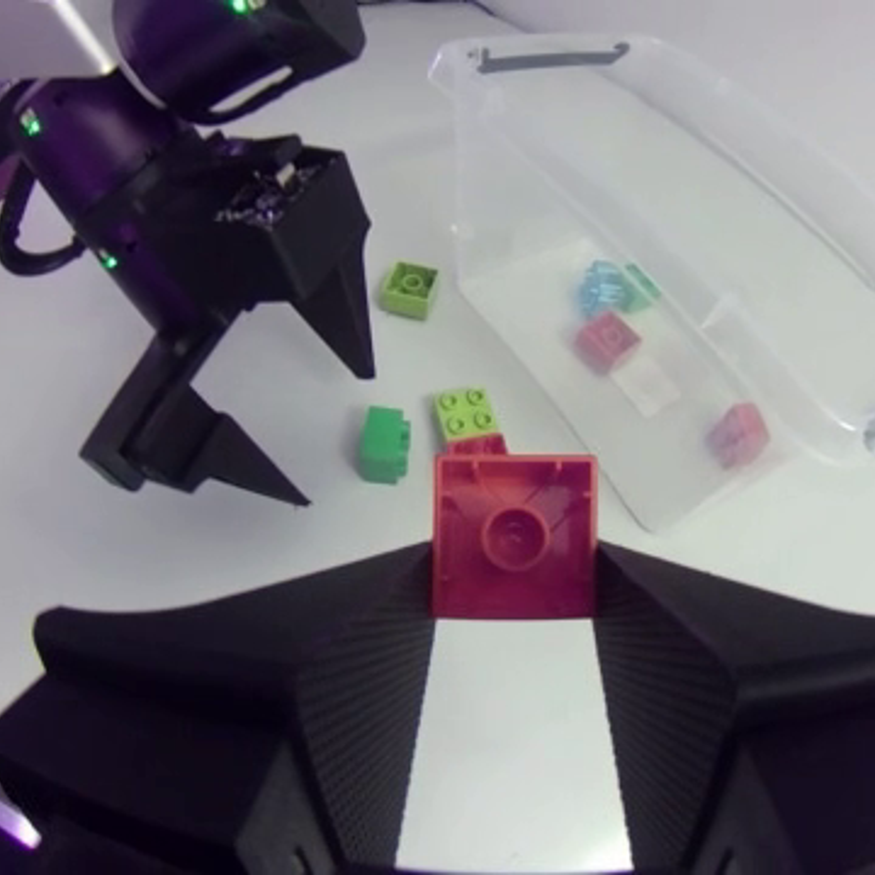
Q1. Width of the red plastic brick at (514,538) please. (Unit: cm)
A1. 3

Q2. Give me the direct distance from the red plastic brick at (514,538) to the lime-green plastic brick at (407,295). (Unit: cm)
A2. 28

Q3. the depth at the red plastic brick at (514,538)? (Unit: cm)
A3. 10

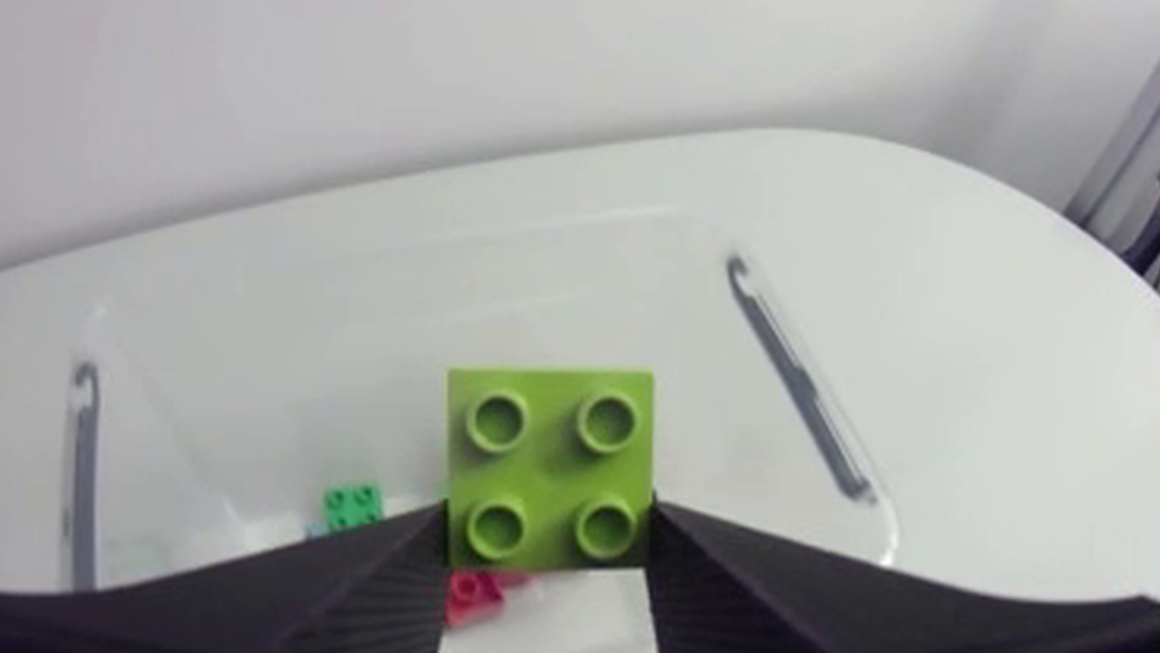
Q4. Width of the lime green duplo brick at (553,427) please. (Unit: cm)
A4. 3

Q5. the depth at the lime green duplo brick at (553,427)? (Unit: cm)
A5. 10

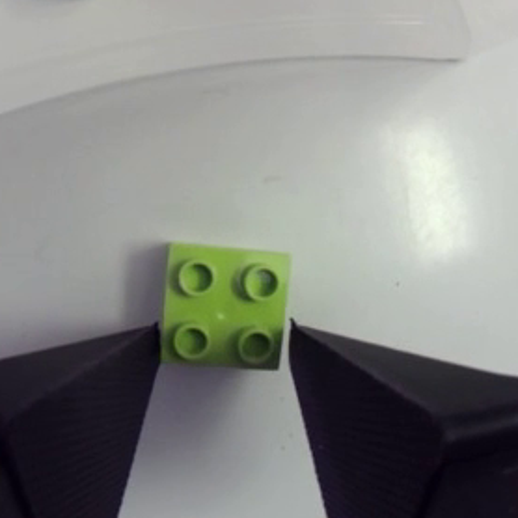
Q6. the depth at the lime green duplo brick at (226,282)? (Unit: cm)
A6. 10

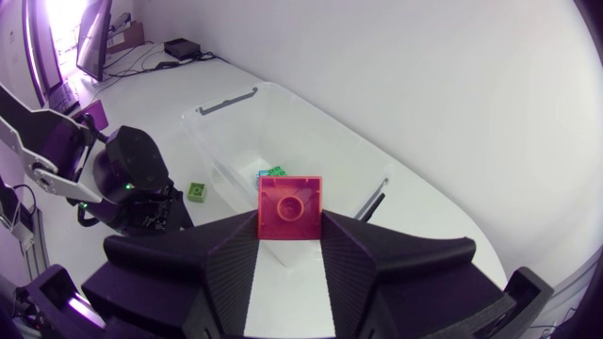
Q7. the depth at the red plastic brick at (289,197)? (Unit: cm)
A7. 10

